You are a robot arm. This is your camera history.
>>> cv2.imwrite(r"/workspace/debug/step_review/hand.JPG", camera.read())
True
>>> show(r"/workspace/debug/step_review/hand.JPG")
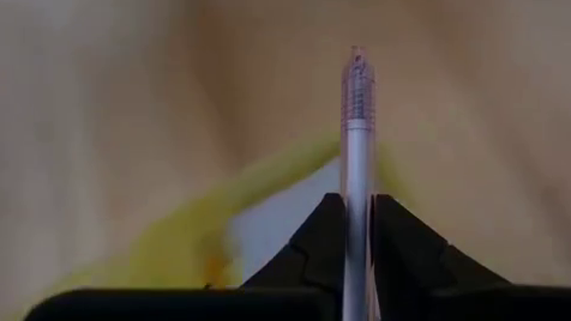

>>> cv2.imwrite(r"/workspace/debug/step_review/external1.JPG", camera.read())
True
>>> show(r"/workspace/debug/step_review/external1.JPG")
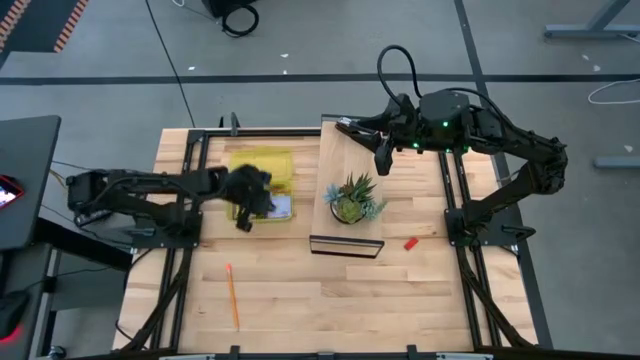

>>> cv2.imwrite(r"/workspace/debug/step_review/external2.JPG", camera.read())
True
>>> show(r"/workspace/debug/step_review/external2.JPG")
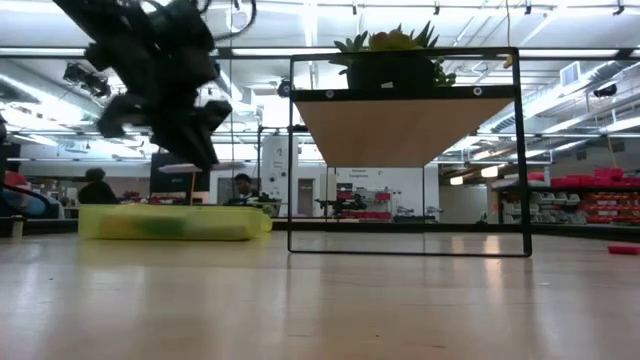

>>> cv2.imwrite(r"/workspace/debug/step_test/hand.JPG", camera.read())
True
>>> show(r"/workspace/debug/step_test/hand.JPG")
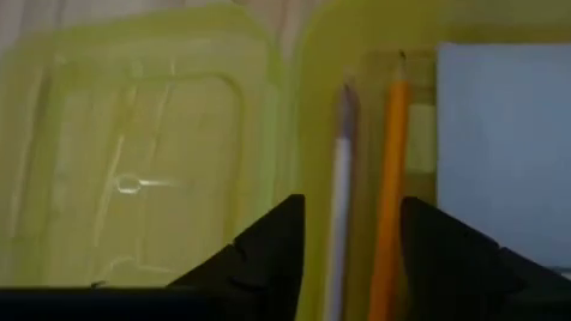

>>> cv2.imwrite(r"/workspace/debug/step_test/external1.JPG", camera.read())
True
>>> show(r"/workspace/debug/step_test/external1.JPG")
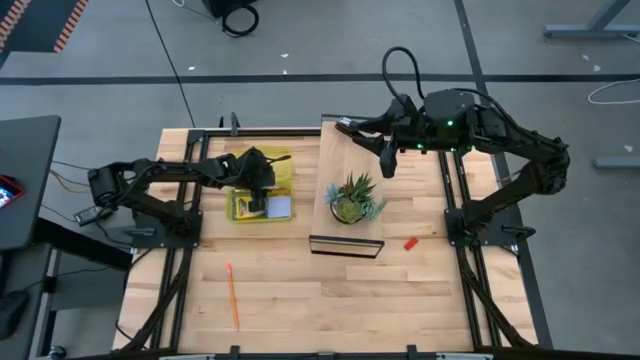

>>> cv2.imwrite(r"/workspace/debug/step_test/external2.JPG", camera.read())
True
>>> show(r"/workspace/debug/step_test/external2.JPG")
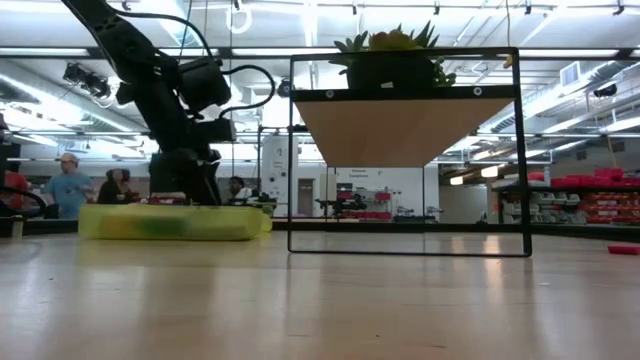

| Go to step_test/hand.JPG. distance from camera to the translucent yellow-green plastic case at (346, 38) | 153 mm |
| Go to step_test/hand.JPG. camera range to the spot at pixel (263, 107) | 159 mm |
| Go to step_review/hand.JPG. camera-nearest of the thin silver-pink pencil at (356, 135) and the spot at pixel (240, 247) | The thin silver-pink pencil at (356, 135) |
